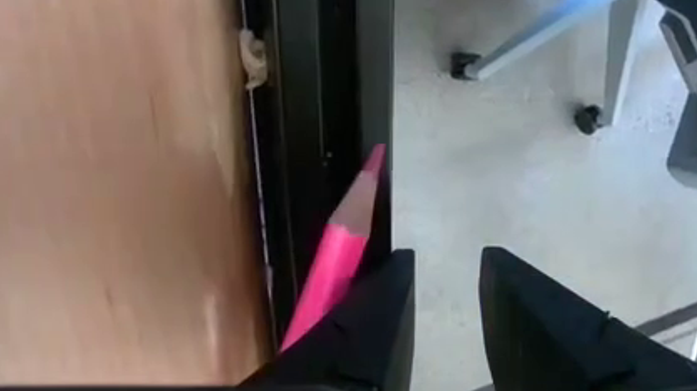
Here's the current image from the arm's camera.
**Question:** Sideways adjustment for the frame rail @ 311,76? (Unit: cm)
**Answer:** Left by 2.3 centimeters

